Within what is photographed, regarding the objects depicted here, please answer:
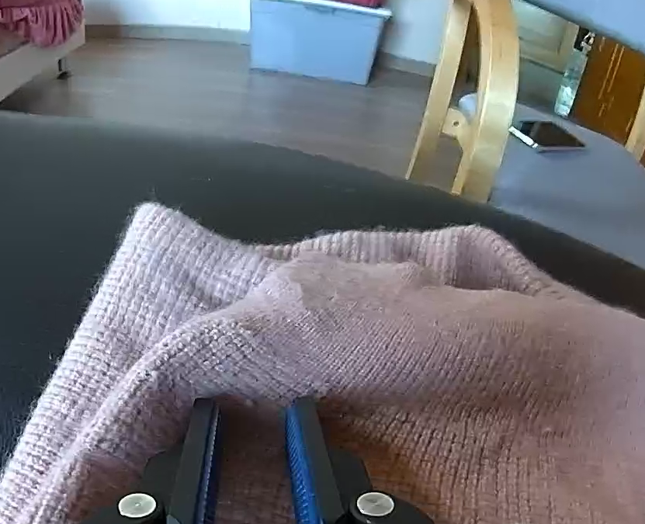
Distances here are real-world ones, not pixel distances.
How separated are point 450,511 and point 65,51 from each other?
1.91 meters

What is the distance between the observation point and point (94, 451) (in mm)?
96

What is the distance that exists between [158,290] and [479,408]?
10.2 cm

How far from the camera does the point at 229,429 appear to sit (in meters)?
0.12

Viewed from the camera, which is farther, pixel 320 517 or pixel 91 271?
pixel 91 271

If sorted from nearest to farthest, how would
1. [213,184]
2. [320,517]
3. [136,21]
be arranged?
[320,517] < [213,184] < [136,21]

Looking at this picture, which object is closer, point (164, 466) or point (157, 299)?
point (164, 466)

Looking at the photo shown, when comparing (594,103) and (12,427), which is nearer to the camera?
(12,427)

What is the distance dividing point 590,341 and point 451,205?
0.417ft

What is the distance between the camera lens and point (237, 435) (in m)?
0.11

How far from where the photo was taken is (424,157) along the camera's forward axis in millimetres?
861

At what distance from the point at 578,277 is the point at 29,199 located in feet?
0.96

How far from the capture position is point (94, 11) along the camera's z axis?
2.06 m

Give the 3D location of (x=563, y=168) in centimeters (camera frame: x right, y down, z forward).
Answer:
(32.3, -12.5, 57.1)

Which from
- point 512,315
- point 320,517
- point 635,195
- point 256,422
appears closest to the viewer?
point 320,517

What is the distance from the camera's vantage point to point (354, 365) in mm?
128

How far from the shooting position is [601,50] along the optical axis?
2.15 meters

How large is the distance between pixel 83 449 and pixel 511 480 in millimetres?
115

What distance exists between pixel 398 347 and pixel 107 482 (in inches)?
3.34

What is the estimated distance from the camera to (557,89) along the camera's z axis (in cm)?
280.3

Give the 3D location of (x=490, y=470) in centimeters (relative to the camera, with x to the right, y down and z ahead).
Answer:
(5.0, 5.7, 12.2)

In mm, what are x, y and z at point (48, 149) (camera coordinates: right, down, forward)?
(-159, -70, 244)

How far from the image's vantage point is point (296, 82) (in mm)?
1902
